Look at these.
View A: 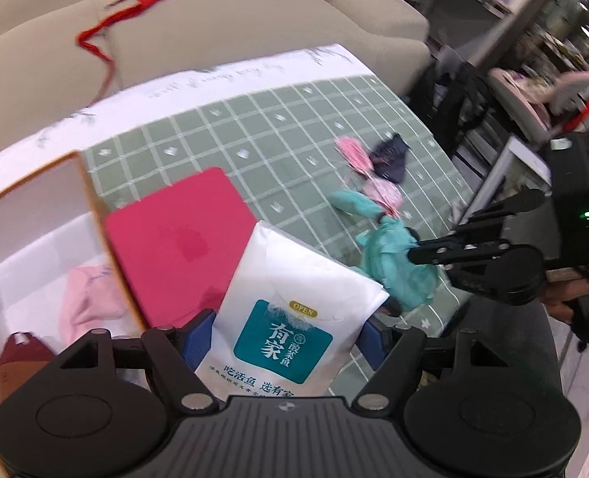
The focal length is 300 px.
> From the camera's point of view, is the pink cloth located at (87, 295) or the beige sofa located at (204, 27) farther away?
the beige sofa
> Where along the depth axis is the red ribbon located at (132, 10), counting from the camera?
approx. 18.7 inches
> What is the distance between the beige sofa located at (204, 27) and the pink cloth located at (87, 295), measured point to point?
approx. 23.5 inches
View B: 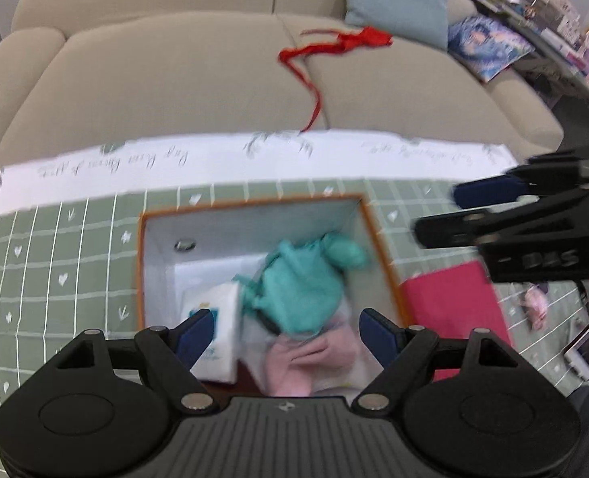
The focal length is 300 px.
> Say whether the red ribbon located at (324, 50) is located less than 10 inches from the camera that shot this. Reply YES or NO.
NO
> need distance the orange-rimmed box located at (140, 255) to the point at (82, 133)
approx. 14.6 inches
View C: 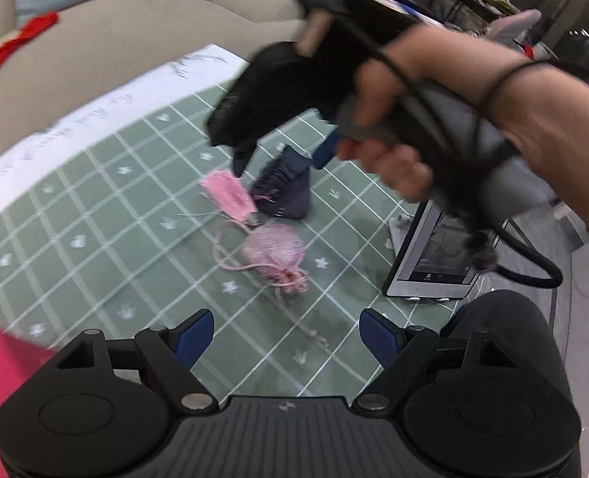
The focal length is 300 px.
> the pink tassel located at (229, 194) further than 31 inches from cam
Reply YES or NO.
NO
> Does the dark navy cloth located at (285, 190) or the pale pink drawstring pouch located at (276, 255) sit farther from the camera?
the dark navy cloth
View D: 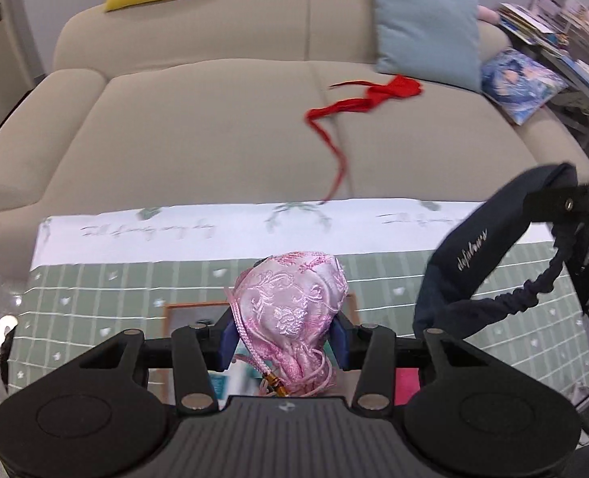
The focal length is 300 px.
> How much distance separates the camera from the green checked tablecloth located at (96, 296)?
approx. 15.0 inches
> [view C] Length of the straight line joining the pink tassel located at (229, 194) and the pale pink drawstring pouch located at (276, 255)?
approx. 3.9 inches
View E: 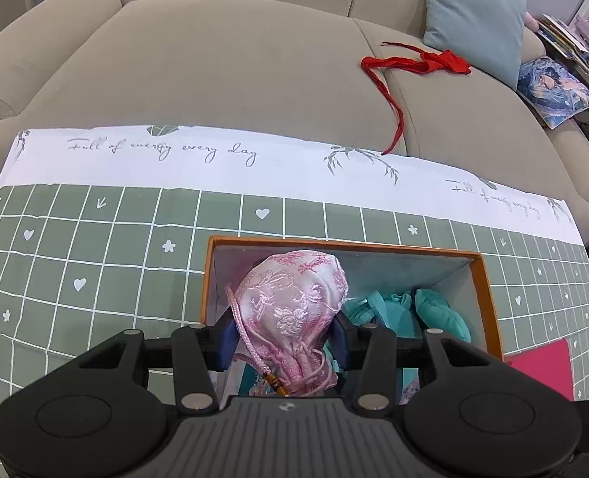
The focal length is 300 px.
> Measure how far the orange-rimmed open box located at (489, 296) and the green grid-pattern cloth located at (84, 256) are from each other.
approx. 13.9 inches
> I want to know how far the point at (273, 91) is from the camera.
approx. 16.9 inches
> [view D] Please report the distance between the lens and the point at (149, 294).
approx. 15.6 inches
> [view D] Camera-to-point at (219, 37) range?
approx. 31.8 inches
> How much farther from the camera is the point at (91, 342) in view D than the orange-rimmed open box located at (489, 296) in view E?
6.3 inches
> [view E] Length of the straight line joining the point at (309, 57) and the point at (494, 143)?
approx. 16.6 inches
